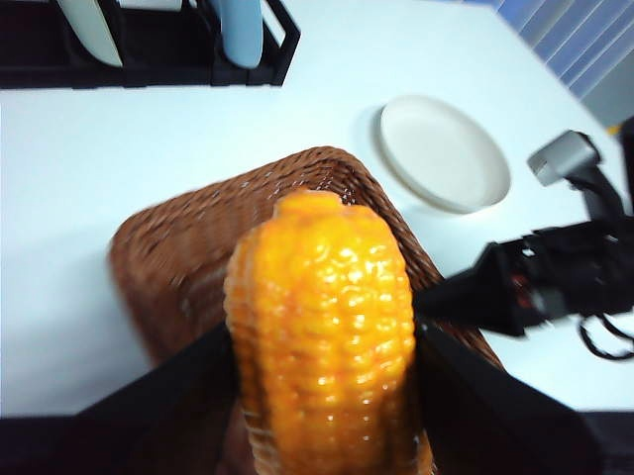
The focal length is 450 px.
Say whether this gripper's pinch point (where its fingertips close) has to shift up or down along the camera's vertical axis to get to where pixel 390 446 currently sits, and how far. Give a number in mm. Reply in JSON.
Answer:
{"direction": "down", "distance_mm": 21}

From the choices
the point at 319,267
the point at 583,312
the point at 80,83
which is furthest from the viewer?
the point at 80,83

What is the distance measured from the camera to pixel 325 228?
101 mm

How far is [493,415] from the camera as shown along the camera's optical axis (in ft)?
0.260

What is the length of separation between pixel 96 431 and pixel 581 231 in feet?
1.000

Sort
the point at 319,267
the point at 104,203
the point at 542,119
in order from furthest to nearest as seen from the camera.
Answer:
the point at 542,119
the point at 104,203
the point at 319,267

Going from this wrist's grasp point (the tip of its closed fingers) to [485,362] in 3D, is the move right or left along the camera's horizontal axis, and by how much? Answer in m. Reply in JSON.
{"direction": "right", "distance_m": 0.035}

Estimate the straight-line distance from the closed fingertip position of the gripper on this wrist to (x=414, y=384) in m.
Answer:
0.032

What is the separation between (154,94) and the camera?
498mm

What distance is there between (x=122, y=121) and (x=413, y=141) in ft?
1.215

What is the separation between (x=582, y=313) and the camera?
0.940 ft

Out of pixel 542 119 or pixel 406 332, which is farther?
pixel 542 119

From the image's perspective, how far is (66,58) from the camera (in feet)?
1.482

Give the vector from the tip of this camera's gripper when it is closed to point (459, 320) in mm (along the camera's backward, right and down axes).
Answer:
(-182, 94, 30)

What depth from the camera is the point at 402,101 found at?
0.643m

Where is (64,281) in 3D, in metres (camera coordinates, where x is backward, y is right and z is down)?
(-0.357, -0.205, 0.034)

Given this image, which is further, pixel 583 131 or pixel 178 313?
pixel 583 131

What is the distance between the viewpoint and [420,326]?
12.0 centimetres

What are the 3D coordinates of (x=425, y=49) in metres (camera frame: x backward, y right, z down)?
(-0.801, 0.179, -0.334)

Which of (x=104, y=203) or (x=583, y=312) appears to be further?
(x=104, y=203)

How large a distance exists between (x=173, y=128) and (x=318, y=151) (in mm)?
171

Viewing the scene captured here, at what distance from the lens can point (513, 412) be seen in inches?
3.09

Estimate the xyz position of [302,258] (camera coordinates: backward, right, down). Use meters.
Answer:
(-0.097, -0.005, 0.004)

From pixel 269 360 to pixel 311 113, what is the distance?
1.710ft

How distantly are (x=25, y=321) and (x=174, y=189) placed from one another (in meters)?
0.171

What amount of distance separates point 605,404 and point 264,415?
20.81 inches

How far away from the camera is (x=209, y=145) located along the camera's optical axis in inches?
19.26
